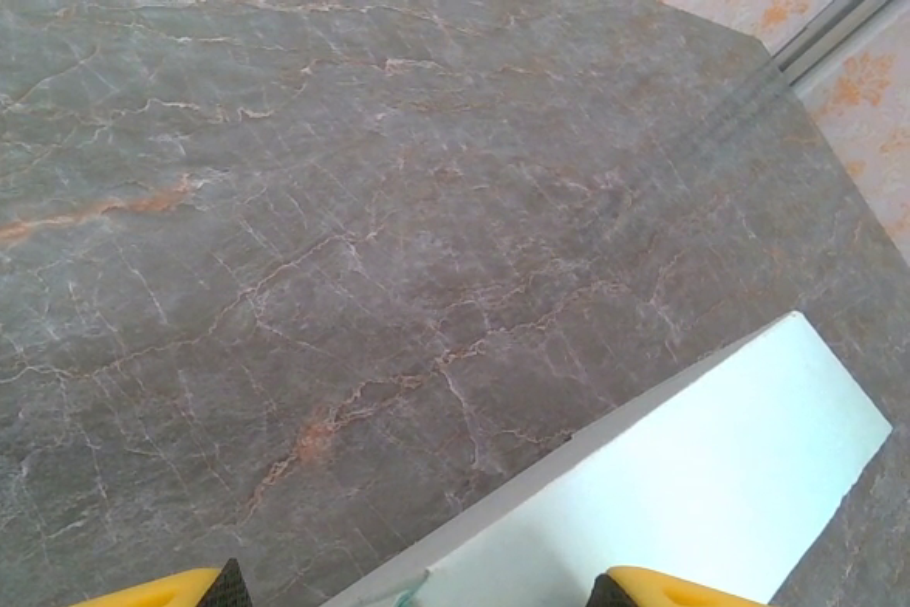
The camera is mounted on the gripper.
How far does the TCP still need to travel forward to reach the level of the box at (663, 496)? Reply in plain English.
The along-axis distance from the fingertips to the box at (663, 496) works out to 2.5 cm.
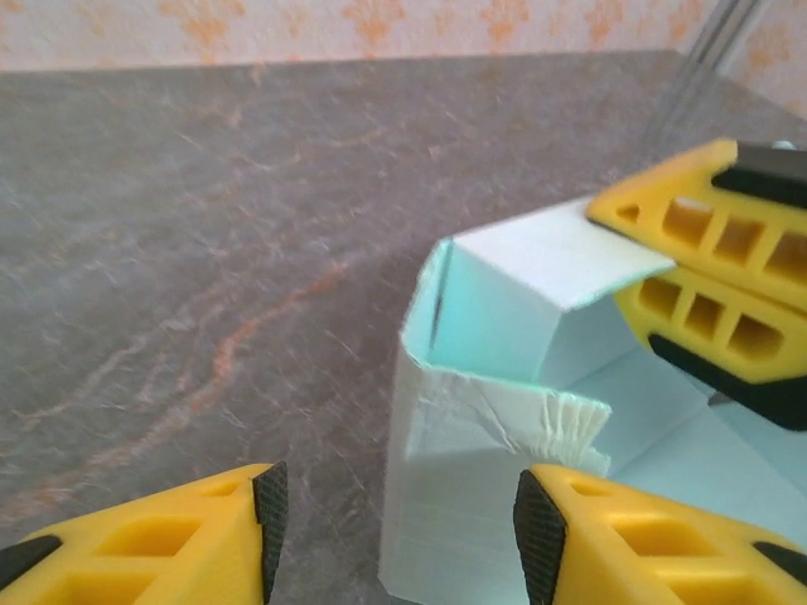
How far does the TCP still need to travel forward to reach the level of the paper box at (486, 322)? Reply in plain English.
The along-axis distance from the fingertips to the paper box at (486, 322) works out to 4.0 cm.
